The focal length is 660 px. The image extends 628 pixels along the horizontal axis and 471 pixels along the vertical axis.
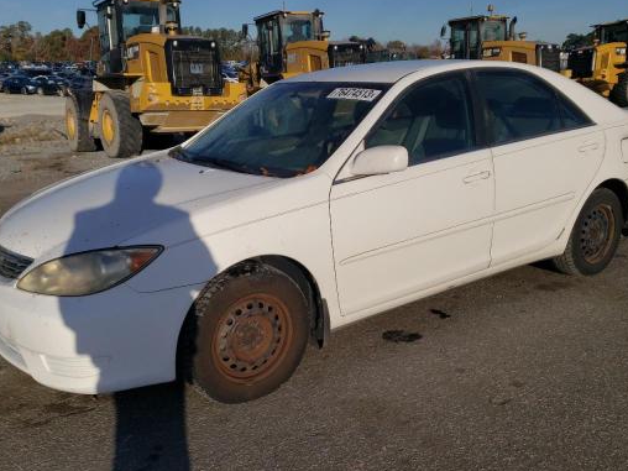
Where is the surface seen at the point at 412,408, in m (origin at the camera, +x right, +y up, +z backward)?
(0.47, -0.82, -3.12)

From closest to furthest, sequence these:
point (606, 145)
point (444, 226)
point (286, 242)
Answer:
point (286, 242)
point (444, 226)
point (606, 145)

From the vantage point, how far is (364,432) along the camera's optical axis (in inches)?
115

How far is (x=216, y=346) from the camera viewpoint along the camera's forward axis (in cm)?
304

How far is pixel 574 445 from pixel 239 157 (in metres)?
2.31

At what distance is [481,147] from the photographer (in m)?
3.90

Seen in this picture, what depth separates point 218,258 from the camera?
2943 mm

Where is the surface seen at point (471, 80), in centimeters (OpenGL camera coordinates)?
(97, 95, -404)

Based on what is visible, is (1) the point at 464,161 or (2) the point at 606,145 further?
(2) the point at 606,145

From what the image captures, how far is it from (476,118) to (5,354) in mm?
2893

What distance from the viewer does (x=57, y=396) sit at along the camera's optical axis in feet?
11.0

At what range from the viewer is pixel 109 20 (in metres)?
13.3

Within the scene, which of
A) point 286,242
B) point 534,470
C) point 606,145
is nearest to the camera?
point 534,470

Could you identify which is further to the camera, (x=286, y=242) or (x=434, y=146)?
(x=434, y=146)

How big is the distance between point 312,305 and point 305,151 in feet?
2.81

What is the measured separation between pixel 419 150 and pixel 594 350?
1.48m

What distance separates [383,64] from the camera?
437cm

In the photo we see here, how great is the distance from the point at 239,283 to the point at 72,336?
0.75m

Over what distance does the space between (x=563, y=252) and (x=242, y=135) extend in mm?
2316

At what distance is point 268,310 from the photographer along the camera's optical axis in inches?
125

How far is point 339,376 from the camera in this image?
3.46m

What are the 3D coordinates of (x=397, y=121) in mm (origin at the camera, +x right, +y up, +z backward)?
(474, 647, -3736)

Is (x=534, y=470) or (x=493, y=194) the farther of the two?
(x=493, y=194)
